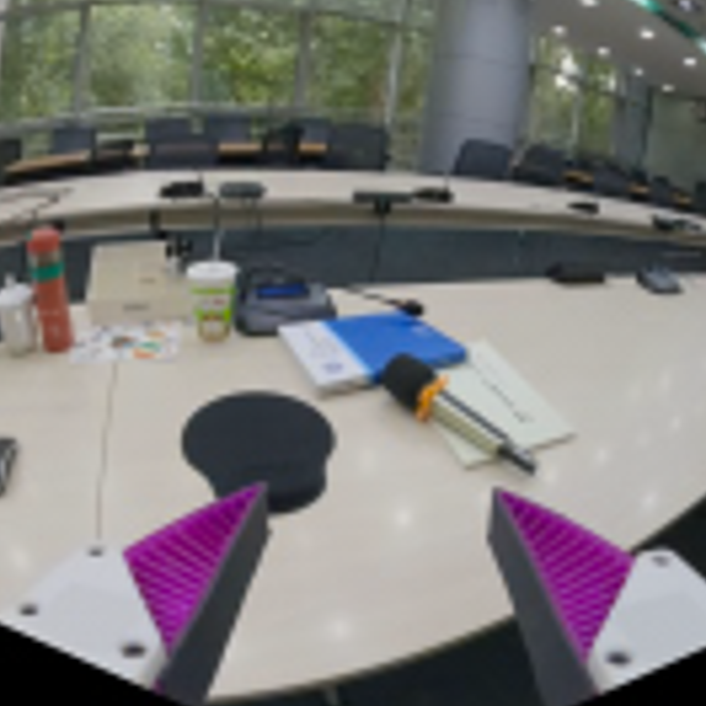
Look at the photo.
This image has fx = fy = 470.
Tell me the distance between the point at (163, 45) and the dark mat at (270, 435). Report lengths in cm.
roughly 547.2 centimetres
Which is closer to the camera if you compare the pale green cup at (216, 296) and the point at (526, 676)?
the pale green cup at (216, 296)
Is the point at (344, 361) nearer the camera than the dark mat at (270, 435), or is it the reverse?
the dark mat at (270, 435)
